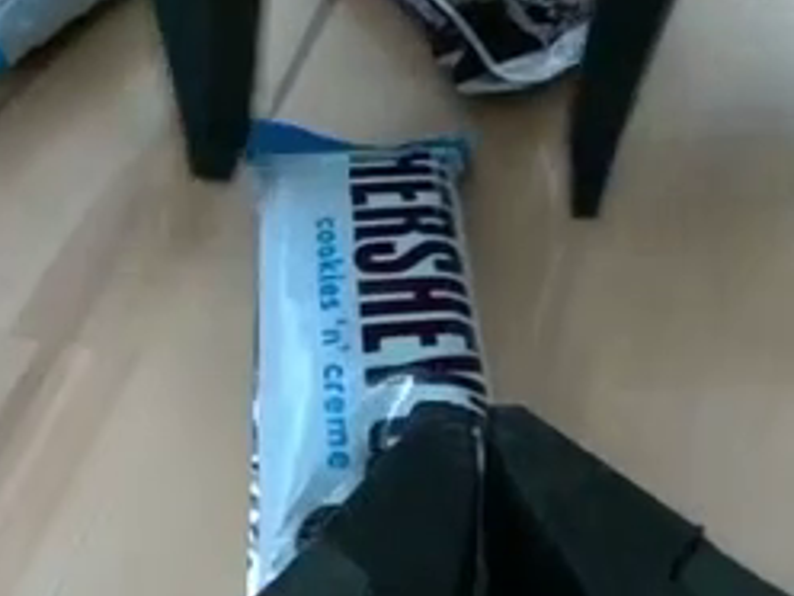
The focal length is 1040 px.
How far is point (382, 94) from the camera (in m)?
0.170
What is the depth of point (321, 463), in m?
0.111
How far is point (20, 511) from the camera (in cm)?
12.5
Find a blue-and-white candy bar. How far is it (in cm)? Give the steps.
Position in the image: (372, 338)
Endpoints: (257, 357), (481, 357)
Size in pixels = 481 - 257 = 224 px
True size ≈ 2.6 cm
Distance = focal length * true size / size in pixels = 1040 * 2.6 / 224 = 12.1 cm
